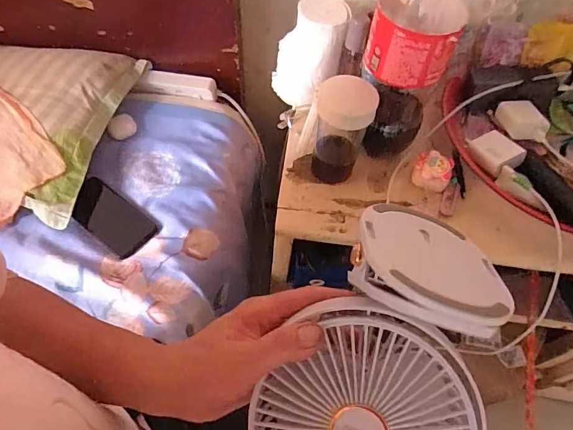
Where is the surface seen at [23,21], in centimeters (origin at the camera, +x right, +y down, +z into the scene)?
(-45.4, -33.4, 70.9)

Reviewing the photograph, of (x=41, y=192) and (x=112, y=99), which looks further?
(x=112, y=99)

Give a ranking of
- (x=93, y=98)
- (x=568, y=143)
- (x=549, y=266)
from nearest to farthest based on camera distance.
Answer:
(x=549, y=266)
(x=568, y=143)
(x=93, y=98)

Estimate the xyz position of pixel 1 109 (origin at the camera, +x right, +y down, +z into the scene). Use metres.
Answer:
(-0.457, -0.169, 0.664)

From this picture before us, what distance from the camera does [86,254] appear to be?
25.26 inches

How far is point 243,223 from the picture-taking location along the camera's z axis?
2.536 feet

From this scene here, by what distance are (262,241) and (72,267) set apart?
336 mm

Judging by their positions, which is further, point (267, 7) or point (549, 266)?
point (267, 7)

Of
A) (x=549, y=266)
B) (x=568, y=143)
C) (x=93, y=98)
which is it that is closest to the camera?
(x=549, y=266)

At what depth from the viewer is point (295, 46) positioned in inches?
24.51

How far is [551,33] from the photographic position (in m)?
0.609

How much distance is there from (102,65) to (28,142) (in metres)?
0.191

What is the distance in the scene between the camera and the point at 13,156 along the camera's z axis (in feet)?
2.114

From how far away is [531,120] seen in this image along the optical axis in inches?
23.68

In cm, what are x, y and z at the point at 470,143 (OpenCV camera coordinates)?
(26.8, -10.5, 59.7)

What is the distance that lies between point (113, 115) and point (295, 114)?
33.9 cm

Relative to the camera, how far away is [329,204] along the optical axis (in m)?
0.577

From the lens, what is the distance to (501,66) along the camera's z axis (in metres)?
0.646

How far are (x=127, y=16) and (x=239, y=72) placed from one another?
214mm

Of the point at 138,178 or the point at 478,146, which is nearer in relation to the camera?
the point at 478,146

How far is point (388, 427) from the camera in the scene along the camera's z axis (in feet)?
0.883

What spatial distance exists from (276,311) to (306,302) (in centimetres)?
2.3

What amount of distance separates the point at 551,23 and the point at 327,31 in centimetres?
33.5
